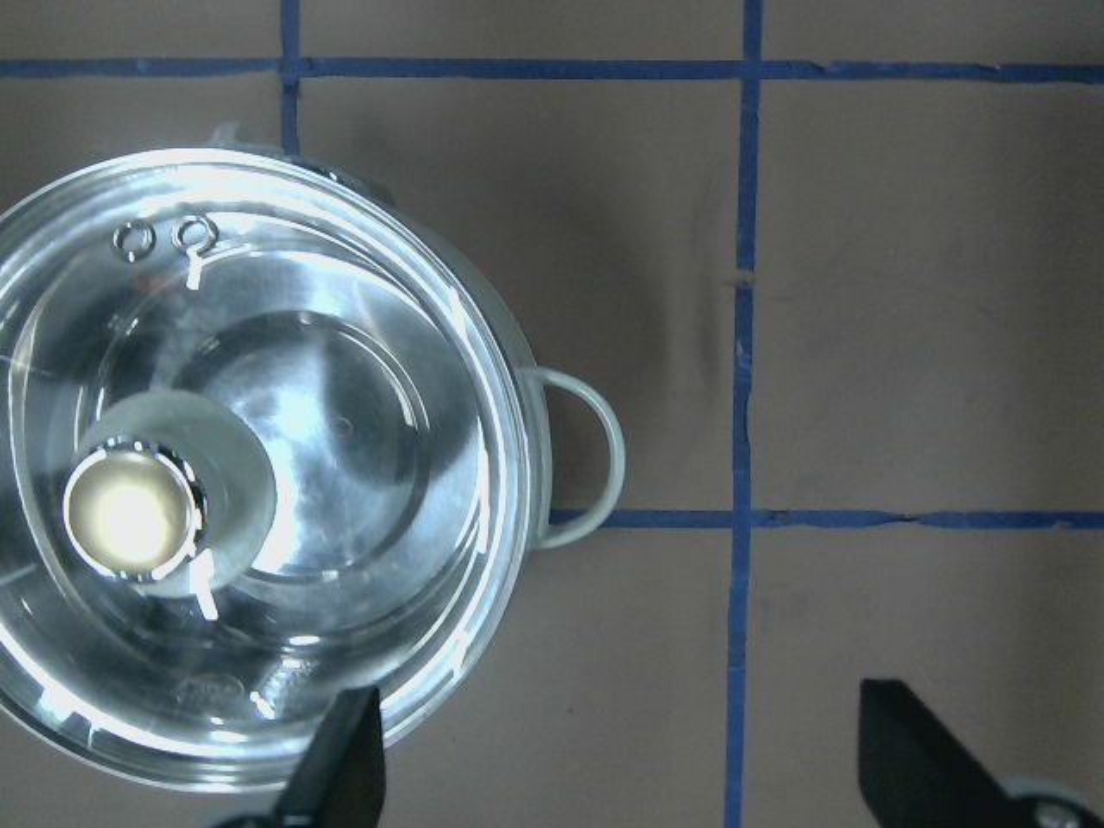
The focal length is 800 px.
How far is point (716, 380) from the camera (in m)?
0.434
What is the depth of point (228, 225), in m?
0.332
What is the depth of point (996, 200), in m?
0.425
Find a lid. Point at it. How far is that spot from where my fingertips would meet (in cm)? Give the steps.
Where the fingertips would meet: pixel (614, 702), depth ≈ 16.0 cm
Lid: pixel (225, 276), depth ≈ 37.0 cm
Forward = object depth − fingertip depth = 37.0 − 16.0 = 21.0 cm
Right of the fingertips ≈ -16.4 cm
Down from the fingertips ≈ -12.1 cm
Total distance = √(forward² + right² + down²) = √(21.0² + (-16.4)² + (-12.1)²) = 29.3 cm
